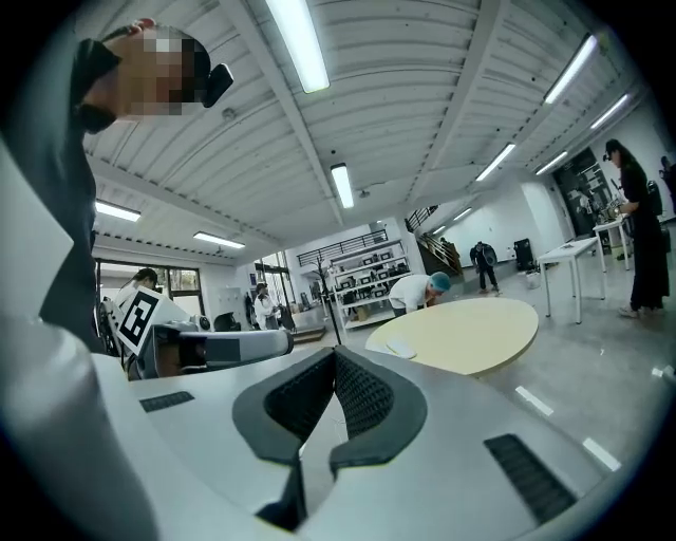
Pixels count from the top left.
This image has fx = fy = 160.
How much distance separates the camera from pixel (228, 213)? In meters, please. 2.68 m
Estimate the true distance between pixel (391, 173) and pixel (194, 279). In meters, please. 5.75 m
how far away is pixel (362, 322) from pixel (350, 213)
In meters, please. 2.92 m
